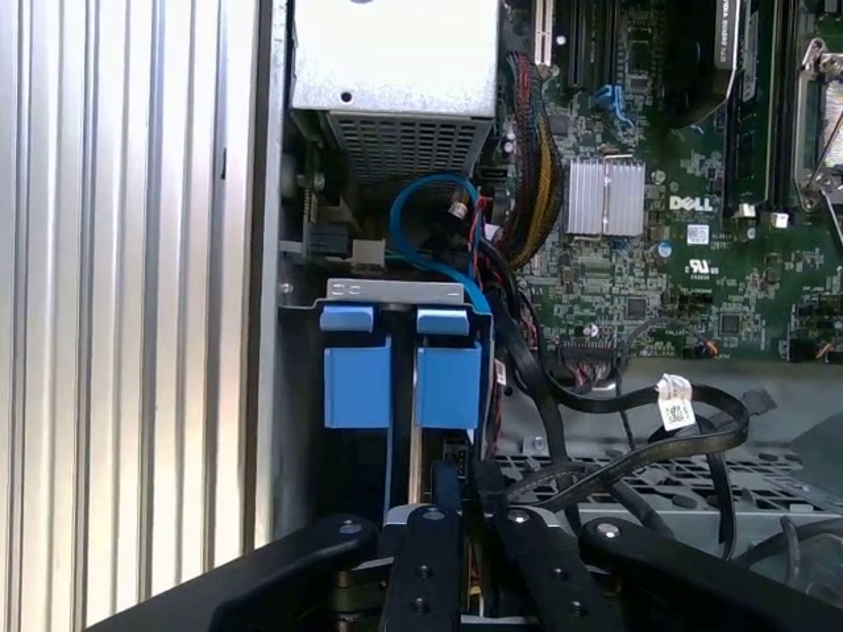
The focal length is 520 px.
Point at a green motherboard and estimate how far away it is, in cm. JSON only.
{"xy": [657, 198], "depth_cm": 30.4}
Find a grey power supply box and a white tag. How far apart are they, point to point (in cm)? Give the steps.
Grey power supply box: pixel (395, 53), depth ≈ 15.7 cm
White tag: pixel (673, 400), depth ≈ 19.2 cm
Offset across the image ≈ 15.0 cm
Depth offset = 19.2 - 15.7 = 3.5 cm
Total distance = sqrt(offset across the image^2 + depth offset^2) = sqrt(15.0^2 + 3.5^2) = 15.4 cm
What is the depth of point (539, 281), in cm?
30.4
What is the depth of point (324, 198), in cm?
19.1
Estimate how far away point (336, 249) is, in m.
0.184
